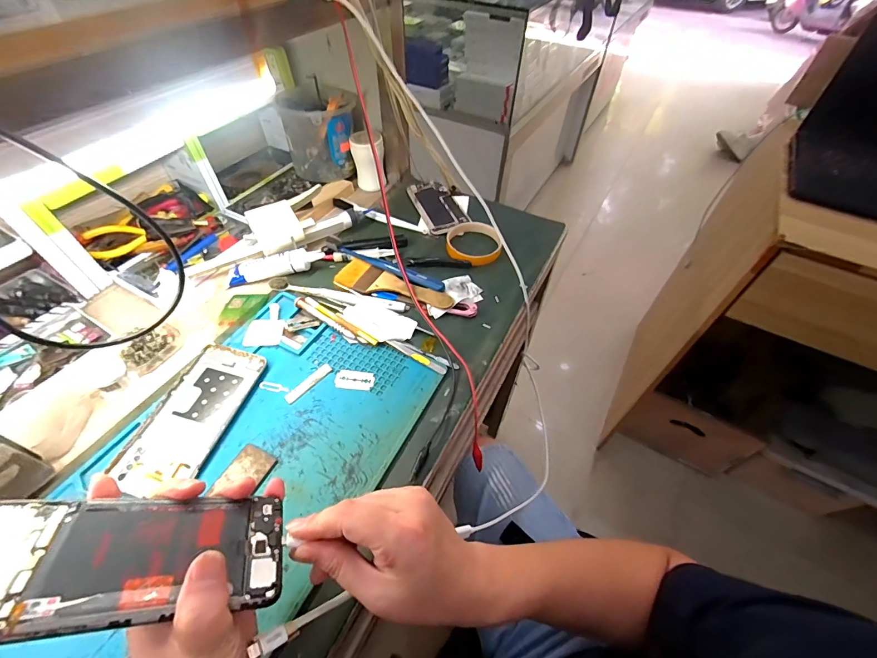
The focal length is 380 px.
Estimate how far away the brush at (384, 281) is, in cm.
50.1
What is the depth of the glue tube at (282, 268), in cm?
51.8
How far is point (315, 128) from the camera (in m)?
0.59
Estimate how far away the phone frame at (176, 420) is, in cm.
38.6
